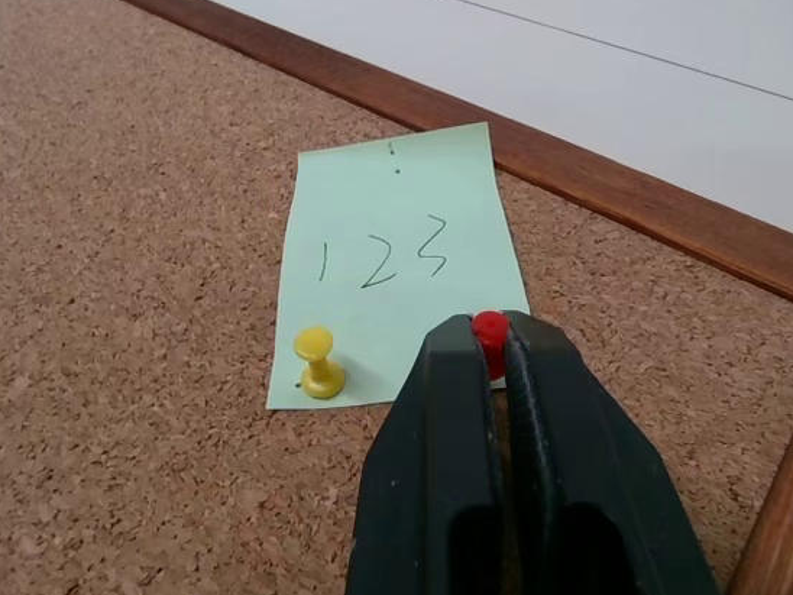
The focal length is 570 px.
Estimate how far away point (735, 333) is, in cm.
10.9
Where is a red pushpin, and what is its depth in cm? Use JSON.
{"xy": [488, 326], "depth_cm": 9.7}
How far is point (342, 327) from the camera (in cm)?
11.1
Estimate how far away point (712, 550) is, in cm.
8.4
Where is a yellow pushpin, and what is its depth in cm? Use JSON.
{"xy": [319, 362], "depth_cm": 9.7}
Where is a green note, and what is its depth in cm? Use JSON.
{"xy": [391, 259], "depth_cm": 12.2}
